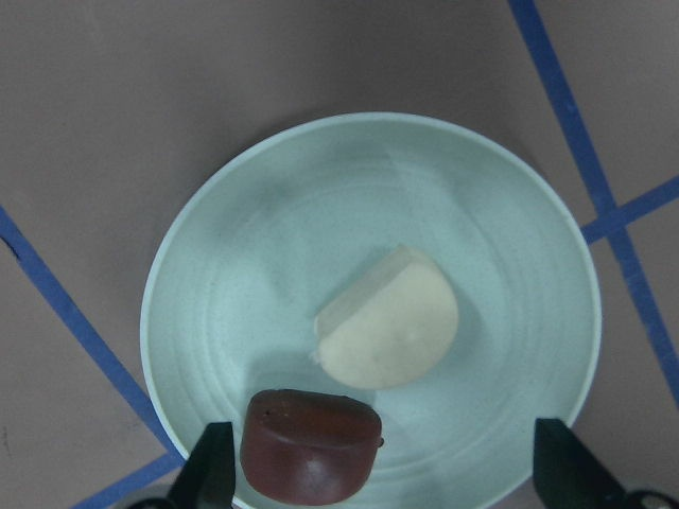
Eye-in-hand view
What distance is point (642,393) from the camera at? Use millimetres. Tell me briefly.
I'd say 256 mm.
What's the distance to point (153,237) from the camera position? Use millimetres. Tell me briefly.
220 mm, roughly.
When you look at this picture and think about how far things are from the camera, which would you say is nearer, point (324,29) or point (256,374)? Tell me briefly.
Point (324,29) is nearer the lens.
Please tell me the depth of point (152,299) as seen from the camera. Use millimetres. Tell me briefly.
I'd estimate 201 mm.
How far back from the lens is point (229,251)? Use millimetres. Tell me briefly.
Depth: 217 mm.
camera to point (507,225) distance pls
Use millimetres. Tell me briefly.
The depth is 219 mm.
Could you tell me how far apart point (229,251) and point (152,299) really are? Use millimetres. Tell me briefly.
Straight line: 38 mm.
